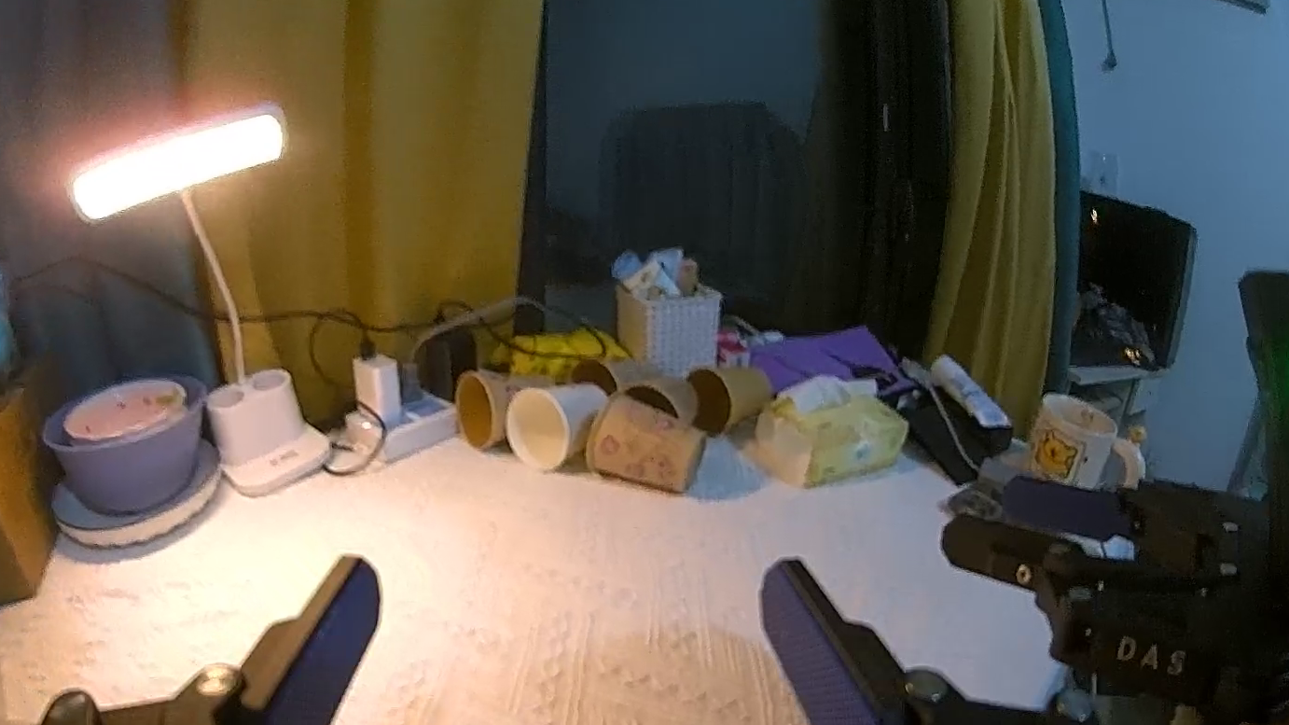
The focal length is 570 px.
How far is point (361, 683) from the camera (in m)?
0.28
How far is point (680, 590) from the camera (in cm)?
36.5
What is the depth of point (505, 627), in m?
0.33
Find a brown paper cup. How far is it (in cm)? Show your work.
Location: (733, 393)
Endpoints: (728, 367), (736, 425)
Span in the image = √((736 − 728)² + (425 − 367)²) = 59 px
Real span ≈ 5.8 cm
Depth = focal length × real span ÷ span in the image = 570 × 5.8 ÷ 59 = 56.0 cm
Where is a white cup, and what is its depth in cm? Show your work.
Location: (551, 423)
Endpoints: (557, 386), (557, 468)
Span in the image = 468 − 386 = 82 px
Real span ≈ 7.2 cm
Depth = focal length × real span ÷ span in the image = 570 × 7.2 ÷ 82 = 50.0 cm
